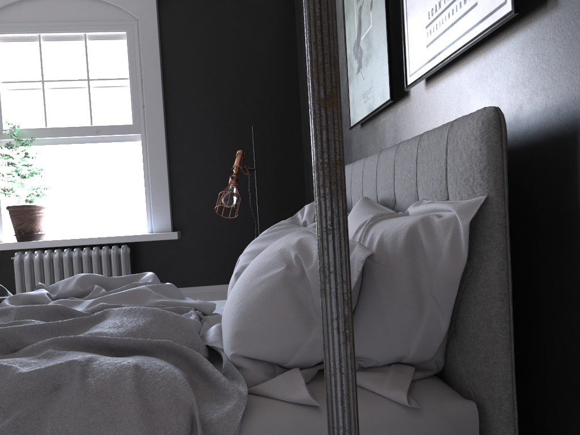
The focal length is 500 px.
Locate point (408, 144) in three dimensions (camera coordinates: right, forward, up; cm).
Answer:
(41, 174, 29)

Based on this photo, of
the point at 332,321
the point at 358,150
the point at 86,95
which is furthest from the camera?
the point at 86,95

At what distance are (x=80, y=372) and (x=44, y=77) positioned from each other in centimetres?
446

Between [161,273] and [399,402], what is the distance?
4222 mm

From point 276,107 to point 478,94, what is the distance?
12.7 ft

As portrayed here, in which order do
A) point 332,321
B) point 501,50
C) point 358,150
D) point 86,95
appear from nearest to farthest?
1. point 332,321
2. point 501,50
3. point 358,150
4. point 86,95

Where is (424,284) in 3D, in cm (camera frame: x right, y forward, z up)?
(37, 137, -15)

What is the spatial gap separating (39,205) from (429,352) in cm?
437

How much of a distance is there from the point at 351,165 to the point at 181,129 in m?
3.00

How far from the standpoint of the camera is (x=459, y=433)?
1233 mm

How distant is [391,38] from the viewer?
2291 mm

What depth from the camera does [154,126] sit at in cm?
497

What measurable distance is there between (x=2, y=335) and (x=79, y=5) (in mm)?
4278

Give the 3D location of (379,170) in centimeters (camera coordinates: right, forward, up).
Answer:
(37, 204, 23)

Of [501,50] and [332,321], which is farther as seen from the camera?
[501,50]

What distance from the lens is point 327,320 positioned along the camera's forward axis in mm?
520

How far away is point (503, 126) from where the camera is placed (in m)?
1.19

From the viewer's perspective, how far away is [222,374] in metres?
1.42

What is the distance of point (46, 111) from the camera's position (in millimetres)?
4901

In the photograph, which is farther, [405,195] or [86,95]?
[86,95]

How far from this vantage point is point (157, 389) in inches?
48.8

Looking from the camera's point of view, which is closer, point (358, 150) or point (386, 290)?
point (386, 290)

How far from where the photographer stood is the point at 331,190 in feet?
1.67
